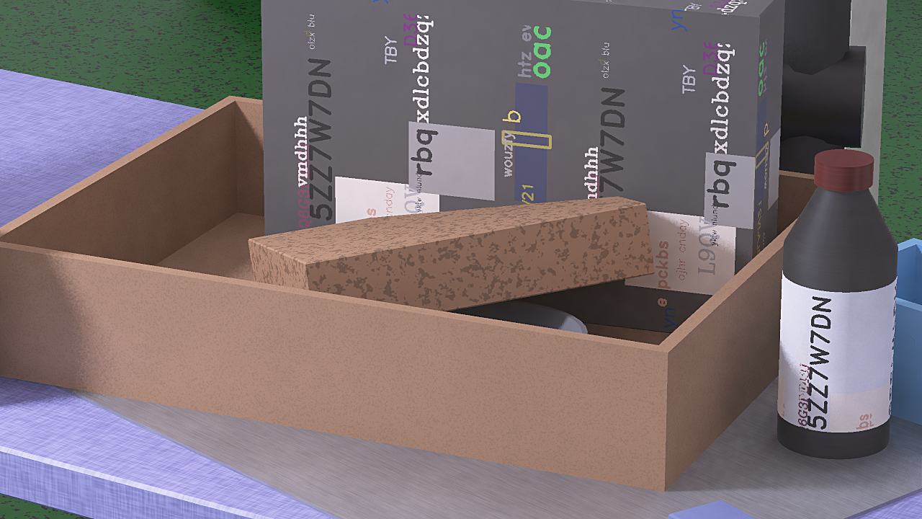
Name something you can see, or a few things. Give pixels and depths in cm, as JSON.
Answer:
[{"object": "bottle", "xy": [838, 316], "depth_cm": 179.6}]

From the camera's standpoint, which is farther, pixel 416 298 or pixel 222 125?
pixel 222 125

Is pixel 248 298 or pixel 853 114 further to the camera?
pixel 853 114

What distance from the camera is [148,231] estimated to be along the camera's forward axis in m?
2.076

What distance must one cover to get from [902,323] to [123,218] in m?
0.470

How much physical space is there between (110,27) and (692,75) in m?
3.097

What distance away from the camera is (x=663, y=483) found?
1780 millimetres

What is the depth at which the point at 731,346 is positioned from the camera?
6.067ft

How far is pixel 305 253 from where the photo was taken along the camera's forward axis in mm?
1912

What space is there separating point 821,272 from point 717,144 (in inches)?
6.68

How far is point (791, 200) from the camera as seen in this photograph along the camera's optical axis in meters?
2.026

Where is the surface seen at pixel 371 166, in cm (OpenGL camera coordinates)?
(-5.1, 5.3, -201.2)

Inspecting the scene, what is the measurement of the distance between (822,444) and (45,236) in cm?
45.4

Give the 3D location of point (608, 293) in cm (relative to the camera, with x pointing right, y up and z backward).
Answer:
(8.3, -1.9, -198.9)

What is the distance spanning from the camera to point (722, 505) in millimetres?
1686

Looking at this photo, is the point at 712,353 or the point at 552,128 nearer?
the point at 712,353

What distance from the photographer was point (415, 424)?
1.829 metres

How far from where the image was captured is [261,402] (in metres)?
1.864
